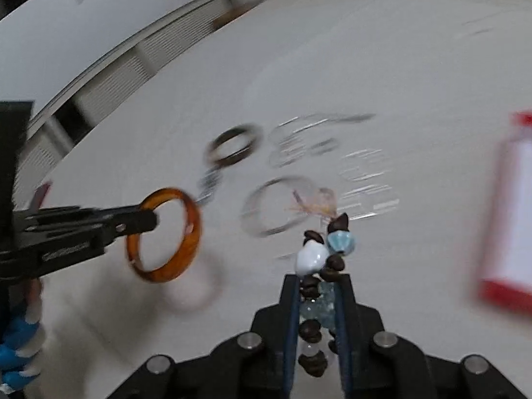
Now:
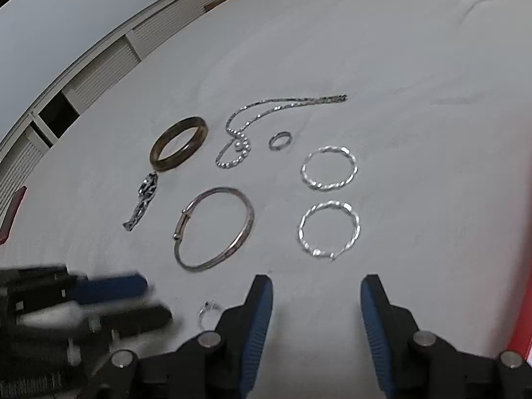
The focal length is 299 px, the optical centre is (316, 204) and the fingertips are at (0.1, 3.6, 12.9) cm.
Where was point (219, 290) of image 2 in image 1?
[282, 250]
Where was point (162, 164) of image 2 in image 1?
[222, 162]
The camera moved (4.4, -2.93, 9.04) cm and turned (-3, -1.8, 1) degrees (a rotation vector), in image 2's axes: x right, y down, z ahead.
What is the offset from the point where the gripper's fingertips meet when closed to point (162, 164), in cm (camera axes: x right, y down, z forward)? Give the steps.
Match in image 1: (222, 162)
Lens distortion: too large to triangulate
Estimated depth ≈ 27.4 cm
Right of the camera ≈ -15.8 cm
Down from the camera ≈ -4.1 cm
From the fingertips = (right, down, depth) − fingertips = (-15.8, -4.1, 27.4) − (0.1, 3.6, 12.9) = (-15.9, -7.7, 14.5) cm
If I closed now, would that point be between the fingertips? no
